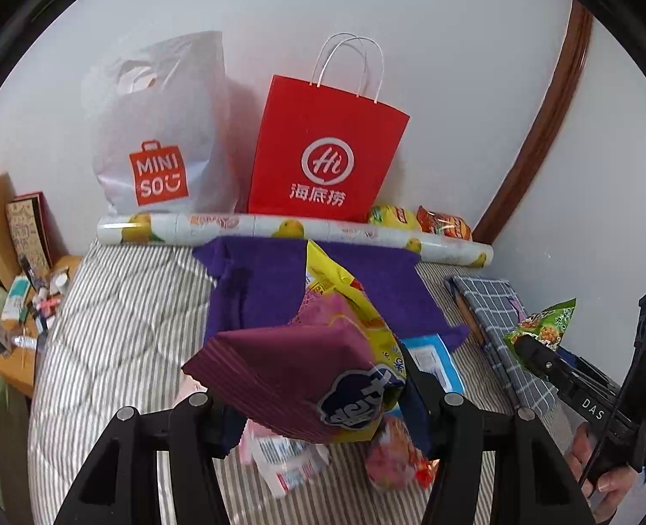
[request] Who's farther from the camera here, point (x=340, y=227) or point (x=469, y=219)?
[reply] Point (x=469, y=219).
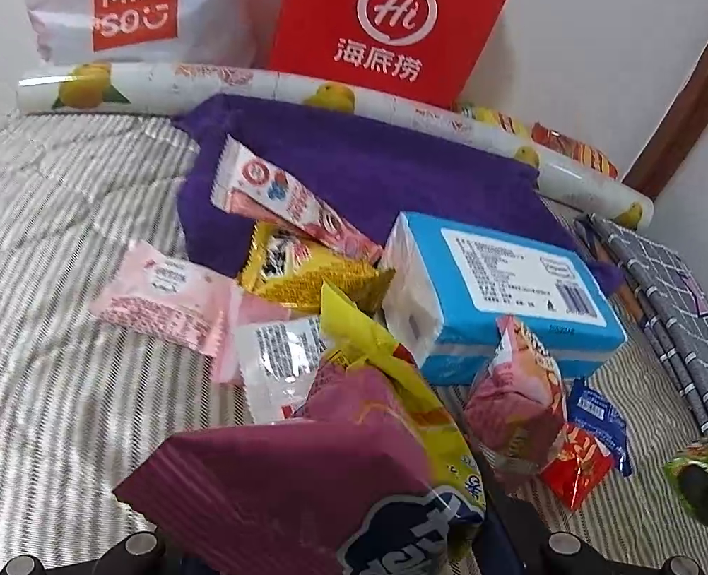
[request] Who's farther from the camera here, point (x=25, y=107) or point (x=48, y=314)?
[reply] Point (x=25, y=107).
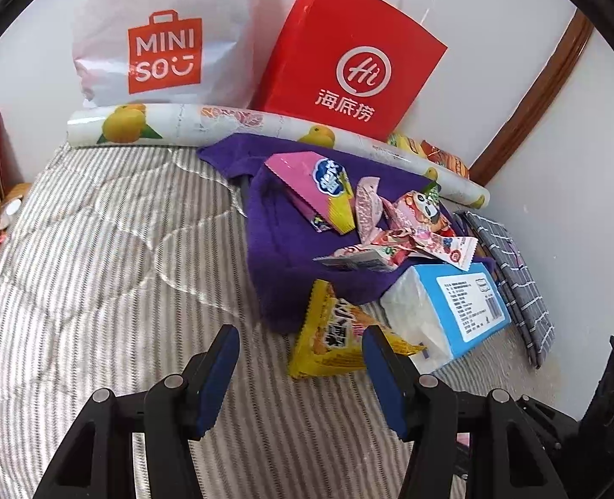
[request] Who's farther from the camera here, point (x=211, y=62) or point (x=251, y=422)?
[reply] Point (x=211, y=62).
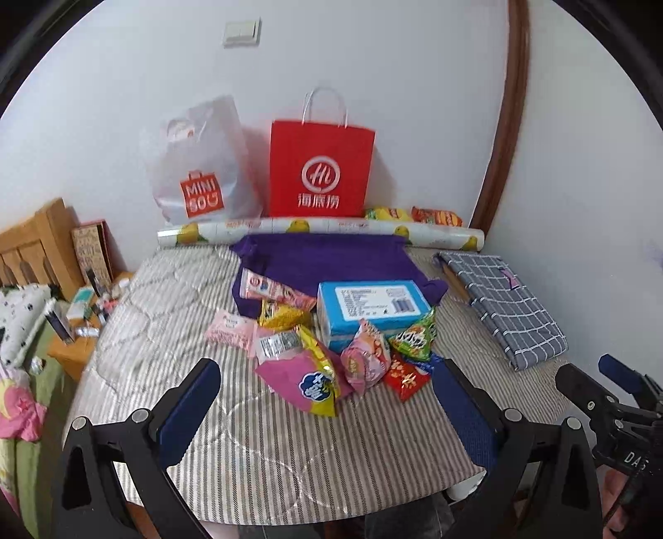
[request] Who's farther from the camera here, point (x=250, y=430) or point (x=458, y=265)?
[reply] Point (x=458, y=265).
